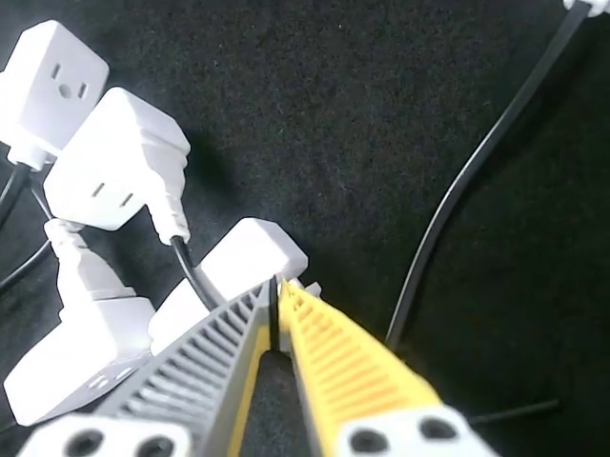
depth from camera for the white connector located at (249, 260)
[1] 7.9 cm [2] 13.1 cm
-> [2]
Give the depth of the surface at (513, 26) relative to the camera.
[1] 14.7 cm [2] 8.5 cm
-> [1]
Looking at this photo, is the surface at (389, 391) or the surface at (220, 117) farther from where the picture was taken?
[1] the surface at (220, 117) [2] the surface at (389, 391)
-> [1]
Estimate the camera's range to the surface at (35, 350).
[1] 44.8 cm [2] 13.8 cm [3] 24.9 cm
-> [2]
